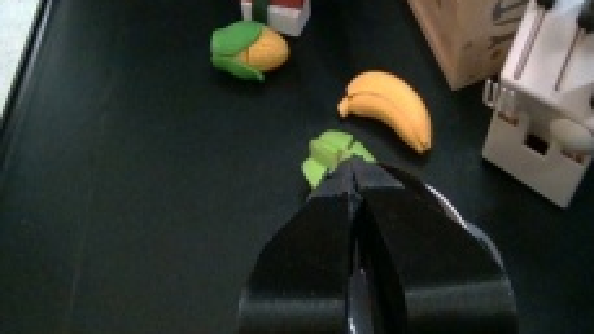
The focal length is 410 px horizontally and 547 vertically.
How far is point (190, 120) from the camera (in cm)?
39.9
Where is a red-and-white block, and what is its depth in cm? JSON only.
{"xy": [271, 1], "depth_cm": 43.5}
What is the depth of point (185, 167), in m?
0.371
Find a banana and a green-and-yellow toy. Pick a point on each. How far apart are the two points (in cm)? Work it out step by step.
Banana: pixel (392, 110), depth ≈ 36.2 cm
Green-and-yellow toy: pixel (250, 47), depth ≈ 39.8 cm
Offset across the image ≈ 14.2 cm
Depth offset = 39.8 − 36.2 = 3.6 cm
Distance = √(offset across the image² + depth offset²) = √(14.2² + 3.6²) = 14.6 cm
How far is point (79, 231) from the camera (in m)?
0.345
